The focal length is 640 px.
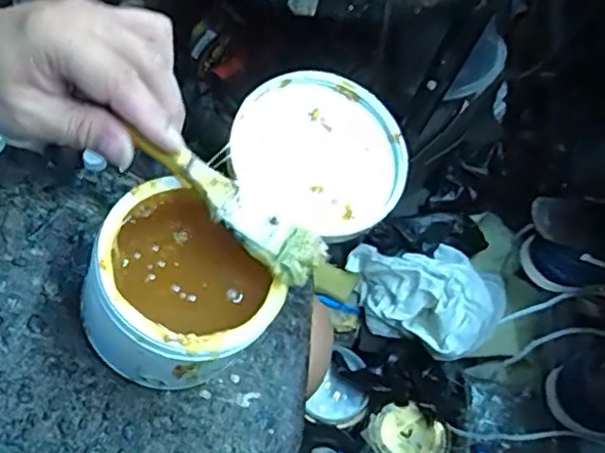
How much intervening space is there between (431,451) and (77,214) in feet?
1.870

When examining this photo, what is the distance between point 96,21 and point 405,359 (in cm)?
59.1

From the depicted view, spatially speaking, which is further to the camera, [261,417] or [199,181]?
[261,417]

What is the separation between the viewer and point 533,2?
114.8cm

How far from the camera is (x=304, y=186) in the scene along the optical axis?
1.335 ft

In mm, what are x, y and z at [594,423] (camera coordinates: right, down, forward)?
(253, 178, 620)

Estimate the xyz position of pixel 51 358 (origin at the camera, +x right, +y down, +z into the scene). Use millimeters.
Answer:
(-151, 79, 364)

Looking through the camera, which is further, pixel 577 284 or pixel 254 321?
pixel 577 284

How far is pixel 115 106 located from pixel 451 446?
62.8 centimetres

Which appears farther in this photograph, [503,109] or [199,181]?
[503,109]

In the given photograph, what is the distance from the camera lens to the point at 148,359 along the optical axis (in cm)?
33.2

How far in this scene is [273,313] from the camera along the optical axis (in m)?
0.348

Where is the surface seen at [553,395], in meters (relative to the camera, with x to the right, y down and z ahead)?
(0.227, 0.159, 0.642)

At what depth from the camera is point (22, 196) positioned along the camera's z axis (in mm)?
401

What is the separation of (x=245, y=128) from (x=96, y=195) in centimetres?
10.9

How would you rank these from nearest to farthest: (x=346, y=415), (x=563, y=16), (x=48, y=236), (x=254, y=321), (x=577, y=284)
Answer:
(x=254, y=321)
(x=48, y=236)
(x=577, y=284)
(x=346, y=415)
(x=563, y=16)

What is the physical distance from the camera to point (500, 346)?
0.782 meters

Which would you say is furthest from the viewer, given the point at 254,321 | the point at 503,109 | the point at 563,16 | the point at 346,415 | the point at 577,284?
the point at 563,16

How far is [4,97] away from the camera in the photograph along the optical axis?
0.315 meters

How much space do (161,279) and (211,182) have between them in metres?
0.062

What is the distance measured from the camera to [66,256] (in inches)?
15.71

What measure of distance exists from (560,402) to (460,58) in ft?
1.089

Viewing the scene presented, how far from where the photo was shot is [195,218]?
1.240 ft
